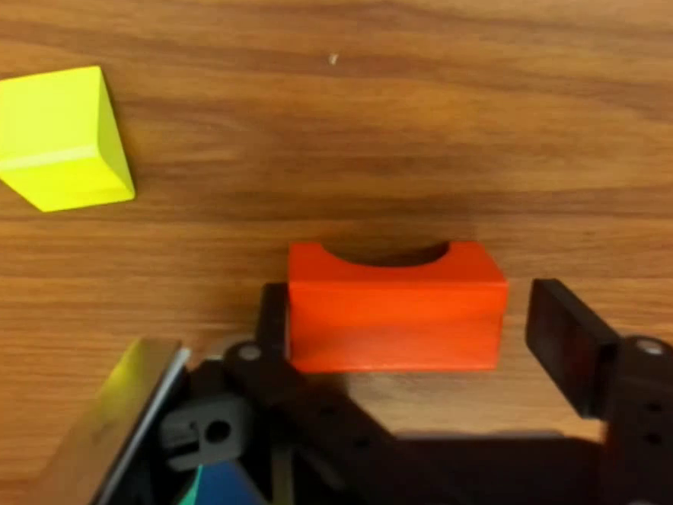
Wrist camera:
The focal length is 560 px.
Q1. between the yellow wedge near column 49, row 135 and the surface at column 1, row 363 which is further from camera
A1. surface at column 1, row 363

Q2. What distance is the orange block near column 396, row 327 from the camera at? Use centimetres. Round it.
A2. 15

Q3. Distance, the orange block near column 396, row 327 to the yellow wedge near column 49, row 135? Use centimetres. Round it.
A3. 10

Q4. What is the distance between the camera and the counter near column 518, row 125? Use centimetres. Round it.
A4. 16

Q5. Of the two, the surface at column 515, row 260 and the surface at column 235, row 494, which is closest to the camera?
A5. surface at column 235, row 494

Q6. What's the straight distance from the counter near column 518, row 125 over to the surface at column 515, row 260? Use centimetres. Round it.
A6. 4

Q7. Where along the depth axis is the surface at column 594, row 113, counting from the camera? Use centimetres. Round it.
A7. 16

